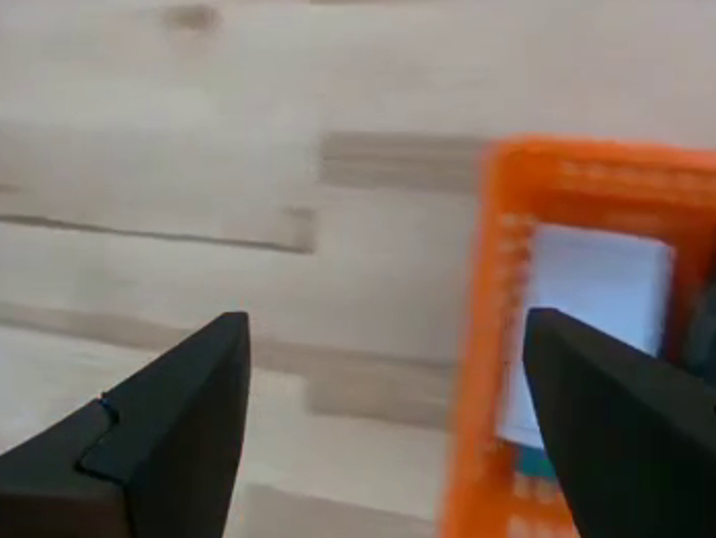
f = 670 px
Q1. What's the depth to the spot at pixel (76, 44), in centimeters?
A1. 25.8 centimeters

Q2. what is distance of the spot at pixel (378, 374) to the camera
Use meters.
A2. 0.239 meters

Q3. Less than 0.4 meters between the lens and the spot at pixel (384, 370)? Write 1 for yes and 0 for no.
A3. 1

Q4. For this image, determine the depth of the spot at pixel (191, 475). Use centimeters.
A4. 7.7 centimeters

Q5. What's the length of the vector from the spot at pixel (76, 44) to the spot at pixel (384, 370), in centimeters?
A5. 17.5 centimeters

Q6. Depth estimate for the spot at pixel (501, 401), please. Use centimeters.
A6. 19.2 centimeters

